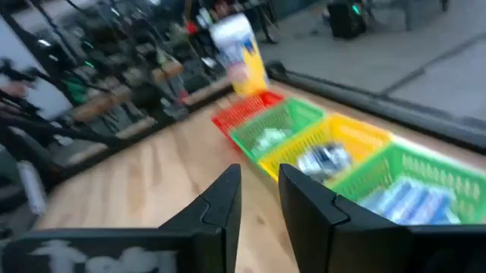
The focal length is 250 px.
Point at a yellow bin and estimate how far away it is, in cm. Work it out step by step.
Pixel: (363, 139)
Edge pixels: (266, 155), (384, 130)
Apparent size = sqrt((384 - 266)^2 + (155 - 130)^2) = 121 px
True size ≈ 16.5 cm
Depth = focal length * true size / apparent size = 250 * 16.5 / 121 = 34.1 cm
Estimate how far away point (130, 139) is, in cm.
77.1
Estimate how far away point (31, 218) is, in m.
0.619
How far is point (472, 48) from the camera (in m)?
2.115
